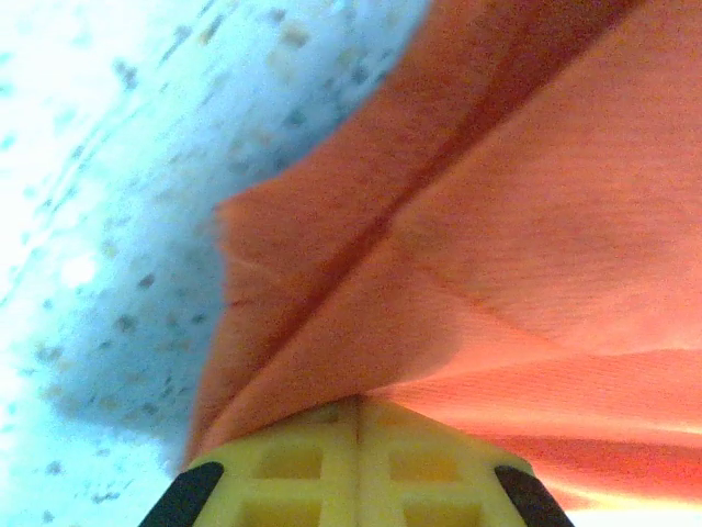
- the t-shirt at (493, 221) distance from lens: 8 centimetres
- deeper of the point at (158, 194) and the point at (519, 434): the point at (519, 434)
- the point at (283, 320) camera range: 8 centimetres
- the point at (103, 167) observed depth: 6 centimetres
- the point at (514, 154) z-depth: 7 centimetres
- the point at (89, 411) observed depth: 8 centimetres
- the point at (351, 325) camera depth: 8 centimetres
